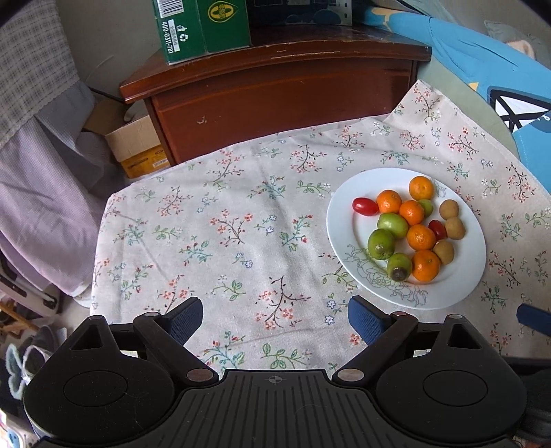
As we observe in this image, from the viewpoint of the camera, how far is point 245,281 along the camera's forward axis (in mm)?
268

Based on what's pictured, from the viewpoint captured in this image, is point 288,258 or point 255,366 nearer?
point 255,366

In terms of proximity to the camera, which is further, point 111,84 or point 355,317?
point 111,84

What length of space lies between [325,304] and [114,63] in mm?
806

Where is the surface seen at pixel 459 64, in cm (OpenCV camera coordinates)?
(28.6, -27.0, 25.2)

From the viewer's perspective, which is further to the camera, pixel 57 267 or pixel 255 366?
pixel 57 267

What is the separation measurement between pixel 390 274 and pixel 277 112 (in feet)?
0.962

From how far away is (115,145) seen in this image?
43.5 cm

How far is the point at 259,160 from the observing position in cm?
37.1

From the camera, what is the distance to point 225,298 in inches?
10.13

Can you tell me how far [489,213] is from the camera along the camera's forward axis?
0.282m

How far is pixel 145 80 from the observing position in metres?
0.259

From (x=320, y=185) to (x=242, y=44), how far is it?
0.220m

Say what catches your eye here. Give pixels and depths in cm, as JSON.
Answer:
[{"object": "white plate", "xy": [458, 285], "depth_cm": 21.8}, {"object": "cardboard box", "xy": [138, 144], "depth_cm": 45.4}, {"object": "green carton", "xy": [203, 28], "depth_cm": 23.0}, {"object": "brown wooden nightstand", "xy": [276, 93], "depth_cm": 34.2}]

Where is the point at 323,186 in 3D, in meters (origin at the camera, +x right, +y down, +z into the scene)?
(0.063, -0.069, 0.338)

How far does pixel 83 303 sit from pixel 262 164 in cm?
68.2

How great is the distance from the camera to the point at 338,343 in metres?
0.218

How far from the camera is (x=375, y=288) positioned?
0.230m
